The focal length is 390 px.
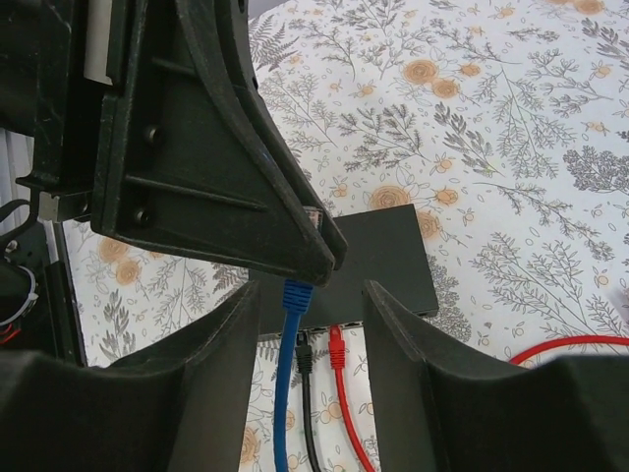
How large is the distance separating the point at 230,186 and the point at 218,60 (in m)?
0.042

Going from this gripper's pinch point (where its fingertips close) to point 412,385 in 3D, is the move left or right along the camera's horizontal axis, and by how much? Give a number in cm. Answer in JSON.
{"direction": "right", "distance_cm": 2.0}

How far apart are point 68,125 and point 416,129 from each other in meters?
0.363

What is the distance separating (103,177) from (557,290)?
33.9 cm

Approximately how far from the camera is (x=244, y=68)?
14.8 centimetres

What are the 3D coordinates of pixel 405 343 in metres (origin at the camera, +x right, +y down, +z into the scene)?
(0.020, 0.023, 0.086)

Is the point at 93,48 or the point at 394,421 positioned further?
the point at 93,48

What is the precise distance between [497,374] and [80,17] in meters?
0.141

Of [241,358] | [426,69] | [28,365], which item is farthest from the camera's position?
[426,69]

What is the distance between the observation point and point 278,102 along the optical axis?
1.565 feet

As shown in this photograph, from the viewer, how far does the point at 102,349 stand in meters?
0.376

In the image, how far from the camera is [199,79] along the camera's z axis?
124 millimetres

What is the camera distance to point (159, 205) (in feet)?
0.470

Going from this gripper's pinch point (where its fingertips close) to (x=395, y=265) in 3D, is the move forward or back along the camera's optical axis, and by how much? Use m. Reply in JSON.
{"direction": "forward", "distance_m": 0.180}

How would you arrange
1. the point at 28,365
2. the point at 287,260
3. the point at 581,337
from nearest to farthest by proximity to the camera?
the point at 28,365 → the point at 287,260 → the point at 581,337

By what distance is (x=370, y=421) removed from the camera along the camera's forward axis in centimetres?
30.4

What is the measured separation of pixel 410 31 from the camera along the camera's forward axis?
48.7 centimetres

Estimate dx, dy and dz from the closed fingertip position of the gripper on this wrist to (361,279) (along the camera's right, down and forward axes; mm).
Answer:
(41, 14, 181)

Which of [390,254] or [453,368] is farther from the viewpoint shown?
[390,254]

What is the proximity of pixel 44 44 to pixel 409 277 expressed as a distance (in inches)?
10.93

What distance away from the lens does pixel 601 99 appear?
0.391 m

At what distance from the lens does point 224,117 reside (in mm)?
126

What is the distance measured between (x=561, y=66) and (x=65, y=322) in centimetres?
59.5

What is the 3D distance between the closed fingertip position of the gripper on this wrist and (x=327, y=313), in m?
0.179

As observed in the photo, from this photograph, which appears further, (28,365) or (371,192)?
(371,192)

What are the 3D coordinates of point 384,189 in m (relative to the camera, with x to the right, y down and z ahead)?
(0.071, -0.052, 0.393)

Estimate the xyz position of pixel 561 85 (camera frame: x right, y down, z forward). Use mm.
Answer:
(264, -166, 408)
